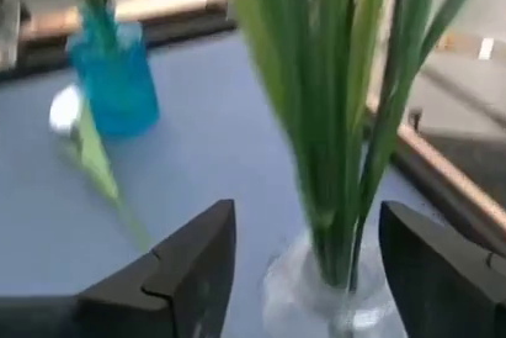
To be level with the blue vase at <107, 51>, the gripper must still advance 23.5 cm.
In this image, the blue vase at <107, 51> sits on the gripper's left.
